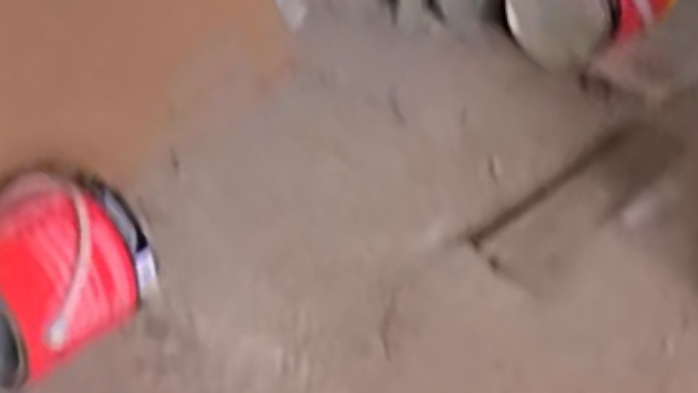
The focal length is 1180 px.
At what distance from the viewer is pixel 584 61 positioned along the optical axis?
149.2 centimetres

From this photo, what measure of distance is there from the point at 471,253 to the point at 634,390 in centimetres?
22.0

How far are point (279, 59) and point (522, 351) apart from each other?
53.8cm

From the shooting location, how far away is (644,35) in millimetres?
1531

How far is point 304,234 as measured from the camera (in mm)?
1207

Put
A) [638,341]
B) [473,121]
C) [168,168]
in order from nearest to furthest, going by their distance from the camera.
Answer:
[638,341], [168,168], [473,121]

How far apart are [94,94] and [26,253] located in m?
0.31

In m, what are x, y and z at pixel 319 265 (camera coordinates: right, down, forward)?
(-0.029, 0.068, 1.171)

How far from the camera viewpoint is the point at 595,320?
3.770 ft

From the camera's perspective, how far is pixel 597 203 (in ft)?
4.28

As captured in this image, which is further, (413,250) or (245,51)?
(245,51)

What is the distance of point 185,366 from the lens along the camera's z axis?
108.3 centimetres

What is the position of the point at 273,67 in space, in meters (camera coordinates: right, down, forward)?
(-0.093, -0.159, 1.444)

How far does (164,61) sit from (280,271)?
0.35 m

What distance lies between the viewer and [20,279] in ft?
3.27

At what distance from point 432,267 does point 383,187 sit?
0.449 feet

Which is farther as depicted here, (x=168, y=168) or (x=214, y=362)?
(x=168, y=168)

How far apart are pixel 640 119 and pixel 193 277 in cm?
60.9

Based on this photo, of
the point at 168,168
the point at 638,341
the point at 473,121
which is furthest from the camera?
the point at 473,121

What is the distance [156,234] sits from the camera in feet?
3.88

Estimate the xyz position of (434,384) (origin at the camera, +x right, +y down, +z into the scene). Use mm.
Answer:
(75, 166, 1059)

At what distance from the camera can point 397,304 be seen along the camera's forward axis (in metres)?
1.14
